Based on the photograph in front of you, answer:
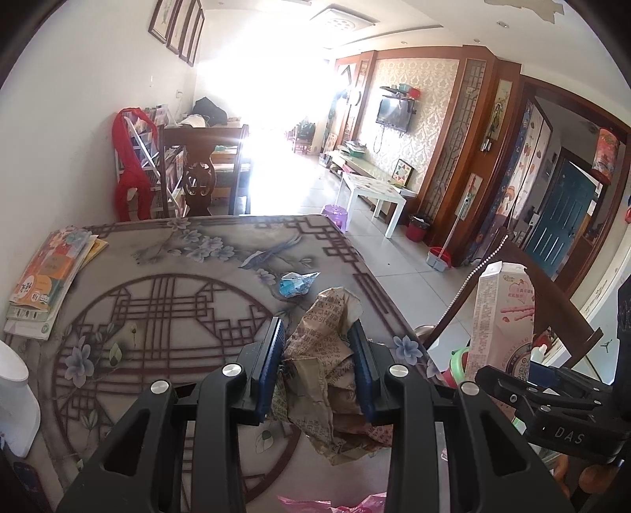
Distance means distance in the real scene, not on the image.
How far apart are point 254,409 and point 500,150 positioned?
8.293 ft

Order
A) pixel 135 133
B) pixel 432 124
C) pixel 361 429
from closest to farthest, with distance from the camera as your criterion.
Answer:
pixel 361 429 < pixel 135 133 < pixel 432 124

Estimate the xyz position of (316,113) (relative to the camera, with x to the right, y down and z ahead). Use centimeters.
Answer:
(0.7, -330.1, 451.1)

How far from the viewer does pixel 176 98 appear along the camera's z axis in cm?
168.6

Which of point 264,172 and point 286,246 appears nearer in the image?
point 286,246

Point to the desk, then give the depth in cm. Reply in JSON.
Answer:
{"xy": [166, 316], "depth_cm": 35.2}

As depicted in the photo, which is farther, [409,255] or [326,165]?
[326,165]

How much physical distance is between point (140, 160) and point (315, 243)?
0.962 metres

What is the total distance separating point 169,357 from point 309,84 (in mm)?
5649

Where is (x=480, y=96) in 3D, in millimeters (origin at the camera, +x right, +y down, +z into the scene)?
(1607, -1655, 1514)

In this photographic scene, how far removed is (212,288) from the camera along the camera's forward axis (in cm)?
42.8

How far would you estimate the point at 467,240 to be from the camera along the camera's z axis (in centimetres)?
208.2

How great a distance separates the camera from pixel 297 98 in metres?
4.347

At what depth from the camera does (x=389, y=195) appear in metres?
2.176

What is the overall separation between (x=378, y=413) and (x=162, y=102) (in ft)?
7.363

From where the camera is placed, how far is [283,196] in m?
2.743

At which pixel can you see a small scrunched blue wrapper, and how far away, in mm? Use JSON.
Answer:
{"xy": [297, 283], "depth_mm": 415}

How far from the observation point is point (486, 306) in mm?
153

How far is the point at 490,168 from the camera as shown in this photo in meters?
1.710
